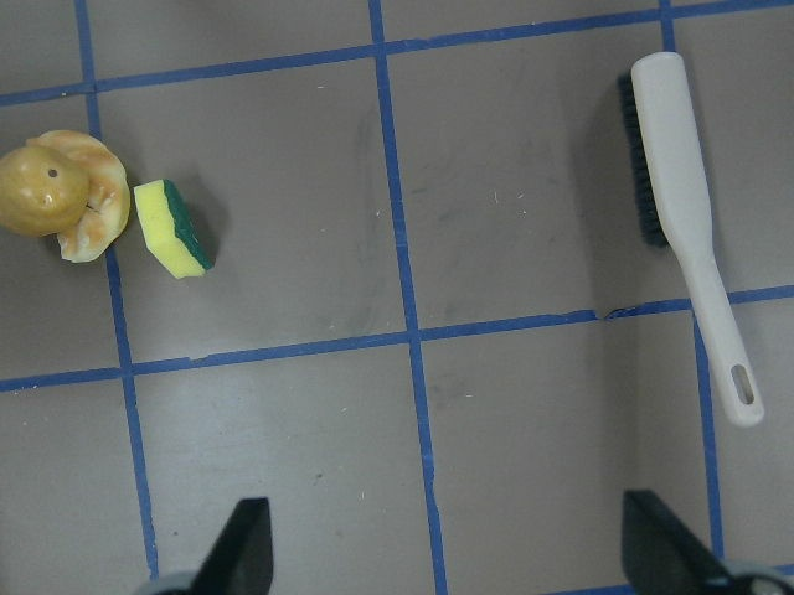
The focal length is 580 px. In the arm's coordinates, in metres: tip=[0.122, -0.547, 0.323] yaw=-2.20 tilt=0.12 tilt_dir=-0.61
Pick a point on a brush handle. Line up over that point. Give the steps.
Brush handle: at (732, 374)
Spot straight below the gripper: (419, 376)
Gap right in the image ≈ 0.221 m
Gap up in the image ≈ 0.004 m
Image right, in the arm's axes = (cos(yaw), sin(yaw)) = (cos(-2.20), sin(-2.20)) = (-0.589, -0.808)
Image up, in the arm's axes = (-sin(yaw), cos(yaw)) = (0.808, -0.589)
Move = gap right × image right + gap up × image up = 0.221 × (-0.589, -0.808) + 0.004 × (0.808, -0.589) = (-0.127, -0.181) m
Goal = tip + move = (0.122, -0.547) + (-0.127, -0.181) = (-0.005, -0.728) m
Distance to move = √((-0.127)² + (-0.181)²) = 0.221 m
Lined up before moving (within 0.02 m)? 0.221 ≥ 0.02, so no
